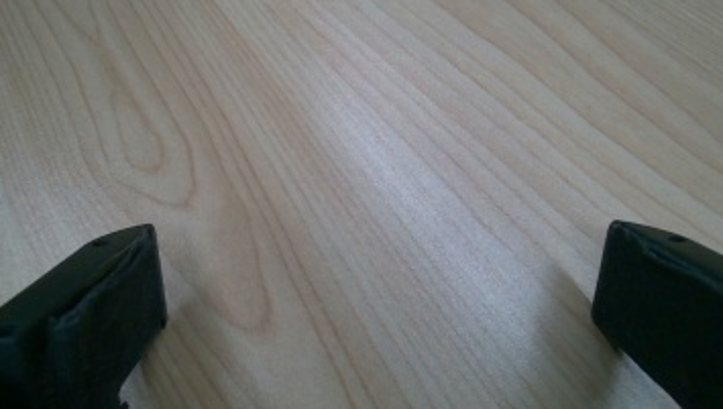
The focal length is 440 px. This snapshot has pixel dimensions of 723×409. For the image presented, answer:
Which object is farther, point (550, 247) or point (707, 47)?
point (707, 47)

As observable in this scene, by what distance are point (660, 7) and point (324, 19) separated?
4.23 inches

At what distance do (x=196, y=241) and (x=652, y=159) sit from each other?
11.6 cm

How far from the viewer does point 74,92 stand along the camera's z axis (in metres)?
0.120

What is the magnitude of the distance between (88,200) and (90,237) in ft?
0.034

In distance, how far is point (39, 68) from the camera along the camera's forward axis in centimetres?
12.3

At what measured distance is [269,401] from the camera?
0.086 meters

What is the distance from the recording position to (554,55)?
13.4cm

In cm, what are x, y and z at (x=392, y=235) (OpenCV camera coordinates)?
(0.7, 0.7, 10.4)

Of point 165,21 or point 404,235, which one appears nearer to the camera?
point 404,235

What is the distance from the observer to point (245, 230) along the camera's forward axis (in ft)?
0.337

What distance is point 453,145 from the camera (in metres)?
0.117

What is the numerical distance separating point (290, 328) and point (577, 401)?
0.059 m

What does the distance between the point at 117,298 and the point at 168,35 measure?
0.098m

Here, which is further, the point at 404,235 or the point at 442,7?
the point at 442,7

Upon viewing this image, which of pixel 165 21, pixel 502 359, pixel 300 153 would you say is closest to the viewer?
pixel 502 359

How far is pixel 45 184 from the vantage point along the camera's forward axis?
0.347 feet

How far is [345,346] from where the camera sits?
0.301 feet

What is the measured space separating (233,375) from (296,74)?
8.2cm

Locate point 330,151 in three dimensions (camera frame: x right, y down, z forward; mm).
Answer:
(-8, -14, 114)

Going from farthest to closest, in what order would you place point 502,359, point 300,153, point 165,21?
point 165,21 → point 300,153 → point 502,359

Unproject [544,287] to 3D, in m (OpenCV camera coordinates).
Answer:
(0.040, 0.019, 0.100)

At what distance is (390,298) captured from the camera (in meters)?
0.097
